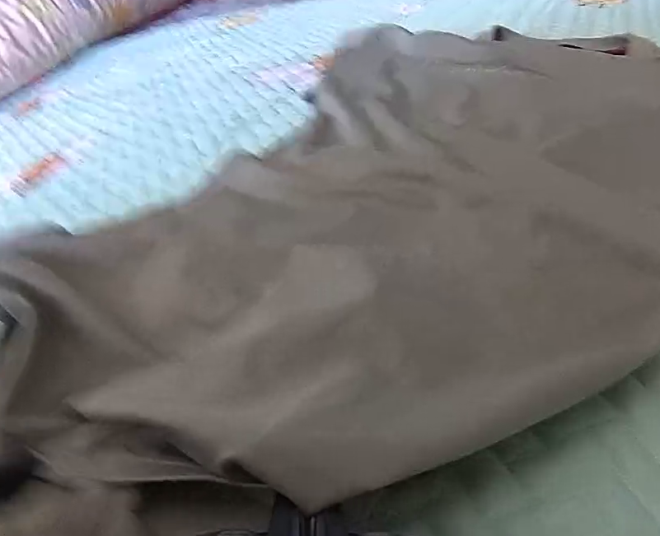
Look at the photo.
[INFO] front-most of point (656, 383), point (49, 157): point (656, 383)
[INFO] point (382, 451) z distance from camera: 14.1 cm
[INFO] point (535, 386) distance from viewpoint: 15.6 cm
[INFO] point (386, 342) distance to camera: 16.6 cm
[INFO] viewer distance to point (470, 355): 16.3 cm
[INFO] distance from camera to point (159, 130): 56.9 cm
